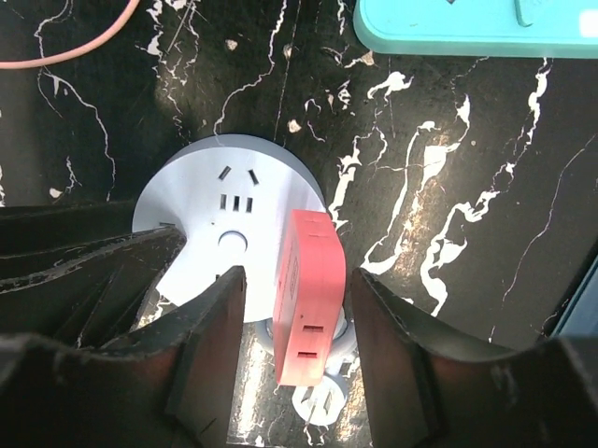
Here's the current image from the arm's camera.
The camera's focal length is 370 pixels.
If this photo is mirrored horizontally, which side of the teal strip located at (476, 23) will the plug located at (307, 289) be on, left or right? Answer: right
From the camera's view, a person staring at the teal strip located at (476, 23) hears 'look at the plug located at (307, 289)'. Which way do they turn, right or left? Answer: left
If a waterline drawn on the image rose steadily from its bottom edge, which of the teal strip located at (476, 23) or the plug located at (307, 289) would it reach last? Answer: the teal strip
